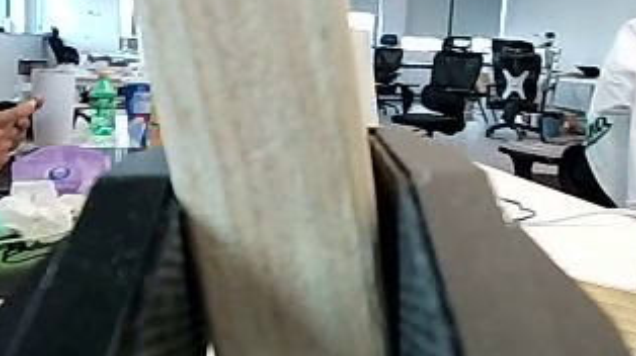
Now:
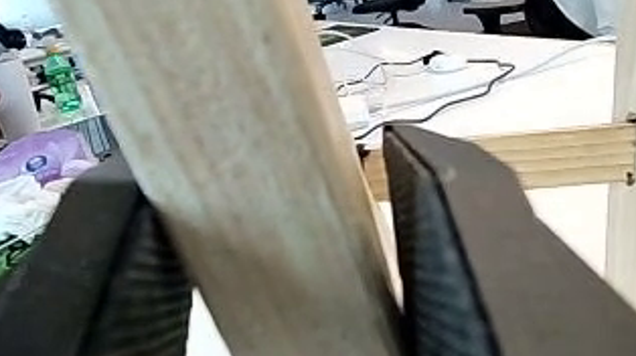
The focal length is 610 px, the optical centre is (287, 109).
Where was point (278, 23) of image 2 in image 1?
moved
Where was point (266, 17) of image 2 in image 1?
moved
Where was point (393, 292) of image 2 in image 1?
on the gripper
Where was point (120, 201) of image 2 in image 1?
on the gripper
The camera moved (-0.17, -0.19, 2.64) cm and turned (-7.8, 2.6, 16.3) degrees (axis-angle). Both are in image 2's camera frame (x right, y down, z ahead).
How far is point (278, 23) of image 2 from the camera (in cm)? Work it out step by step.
Same point in image 1: it moved, so can't triangulate
Depth ≈ 6.9 cm
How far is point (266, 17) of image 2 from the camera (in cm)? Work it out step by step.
Same point in image 1: it moved, so can't triangulate
Depth ≈ 6.9 cm
